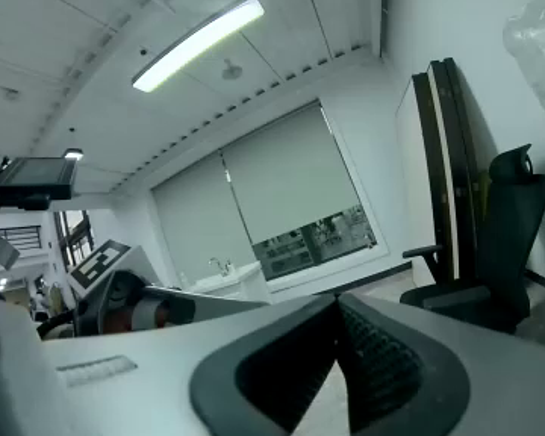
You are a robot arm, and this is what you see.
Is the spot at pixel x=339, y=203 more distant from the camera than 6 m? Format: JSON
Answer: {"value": false}
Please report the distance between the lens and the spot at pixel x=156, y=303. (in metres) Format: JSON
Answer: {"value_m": 0.16}
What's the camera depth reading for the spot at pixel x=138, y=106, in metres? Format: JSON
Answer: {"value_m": 2.35}
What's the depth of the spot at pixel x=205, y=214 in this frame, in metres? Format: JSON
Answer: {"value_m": 3.56}
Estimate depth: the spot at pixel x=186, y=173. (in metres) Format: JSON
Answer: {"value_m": 3.63}
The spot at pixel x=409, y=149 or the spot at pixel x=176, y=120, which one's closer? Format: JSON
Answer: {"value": "spot at pixel x=409, y=149"}
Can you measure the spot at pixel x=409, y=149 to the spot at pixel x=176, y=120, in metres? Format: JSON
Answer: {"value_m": 2.78}
